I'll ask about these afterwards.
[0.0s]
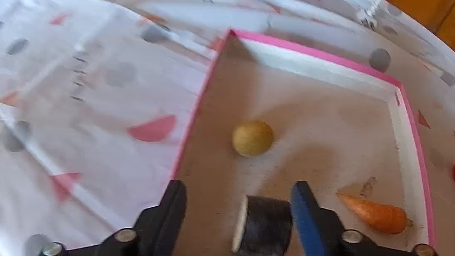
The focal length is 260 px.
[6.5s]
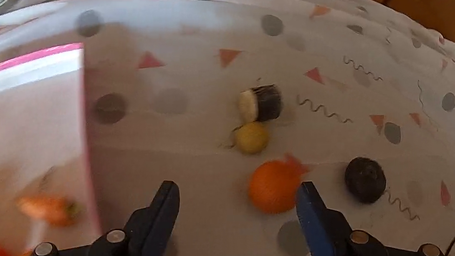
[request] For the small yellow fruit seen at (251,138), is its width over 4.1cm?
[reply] No.
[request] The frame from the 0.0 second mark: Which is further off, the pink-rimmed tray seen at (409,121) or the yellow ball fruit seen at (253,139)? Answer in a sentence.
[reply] Of the pink-rimmed tray seen at (409,121) and the yellow ball fruit seen at (253,139), the one with the larger depth is the pink-rimmed tray.
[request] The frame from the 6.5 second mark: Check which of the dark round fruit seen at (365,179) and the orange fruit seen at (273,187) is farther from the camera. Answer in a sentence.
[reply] Of the two, the dark round fruit seen at (365,179) and the orange fruit seen at (273,187), the farther is the dark round fruit.
